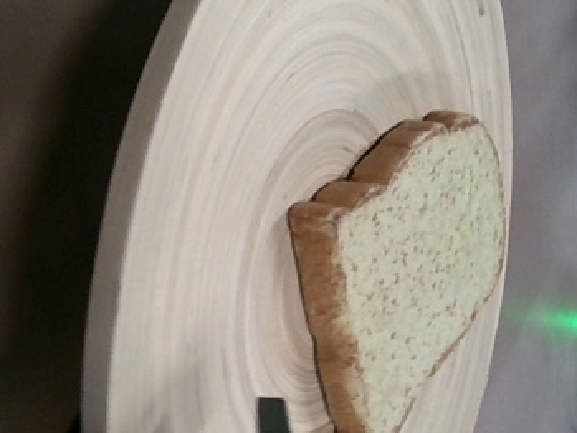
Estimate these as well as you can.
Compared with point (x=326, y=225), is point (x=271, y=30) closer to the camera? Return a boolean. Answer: True
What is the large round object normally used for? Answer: Serving or holding food
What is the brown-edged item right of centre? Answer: It is a slice of bread, possibly a toy one.
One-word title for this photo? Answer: Bread
